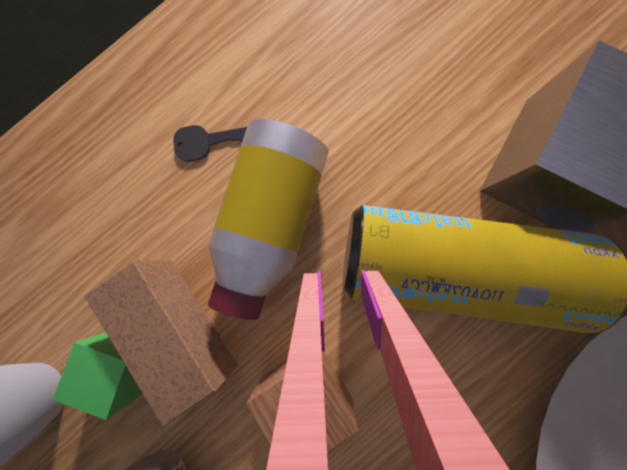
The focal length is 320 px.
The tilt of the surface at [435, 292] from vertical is 55°.
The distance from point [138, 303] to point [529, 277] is 19 centimeters.
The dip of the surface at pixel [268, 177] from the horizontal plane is 4°.
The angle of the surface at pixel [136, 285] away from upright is 90°.
